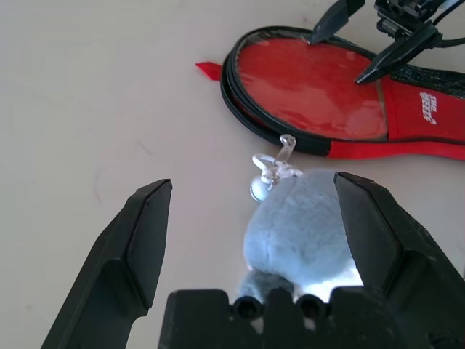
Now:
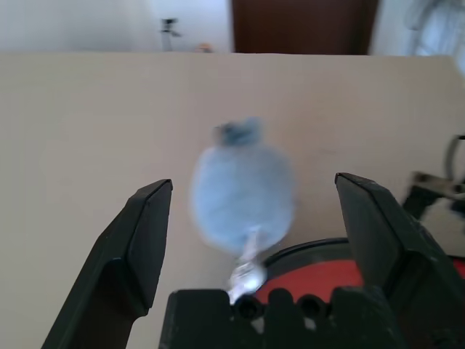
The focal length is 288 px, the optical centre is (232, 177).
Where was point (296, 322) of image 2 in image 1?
on the gripper
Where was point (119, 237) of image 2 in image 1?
on the gripper
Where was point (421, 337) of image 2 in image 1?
on the gripper
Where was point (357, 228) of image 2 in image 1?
on the gripper
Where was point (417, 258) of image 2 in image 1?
on the gripper
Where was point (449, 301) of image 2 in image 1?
on the gripper
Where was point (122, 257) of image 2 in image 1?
on the gripper
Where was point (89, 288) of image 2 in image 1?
on the gripper
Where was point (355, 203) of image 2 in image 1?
on the gripper
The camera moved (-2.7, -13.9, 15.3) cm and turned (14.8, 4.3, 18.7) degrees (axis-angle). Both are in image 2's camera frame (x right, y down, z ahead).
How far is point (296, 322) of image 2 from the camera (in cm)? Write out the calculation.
Match in image 1: it moves with the camera, so can't triangulate
Depth by eye ≈ 5.9 cm
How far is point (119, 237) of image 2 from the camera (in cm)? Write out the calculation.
Match in image 1: it moves with the camera, so can't triangulate
Depth by eye ≈ 8.1 cm
